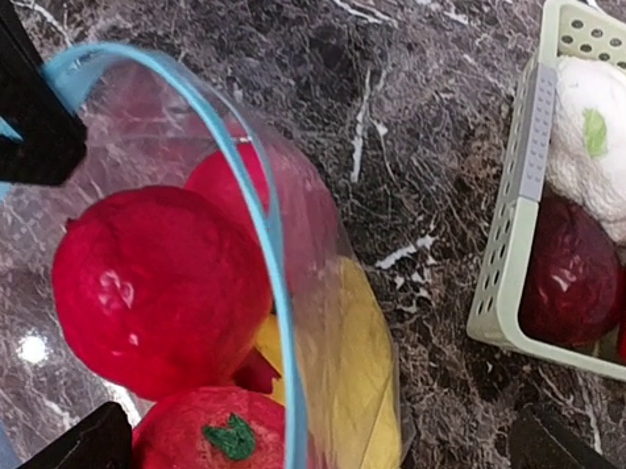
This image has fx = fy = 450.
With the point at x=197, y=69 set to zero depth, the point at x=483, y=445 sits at -2.5 in.
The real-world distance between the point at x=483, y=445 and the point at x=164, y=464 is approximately 8.2 in.
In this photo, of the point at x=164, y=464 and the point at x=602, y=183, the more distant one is the point at x=602, y=183.
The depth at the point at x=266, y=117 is 11.4 in.
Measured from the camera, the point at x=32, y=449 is 9.1 in away.
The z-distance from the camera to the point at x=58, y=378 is 9.6 in.
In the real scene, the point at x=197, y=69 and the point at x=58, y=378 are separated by 9.0 in, point to point.
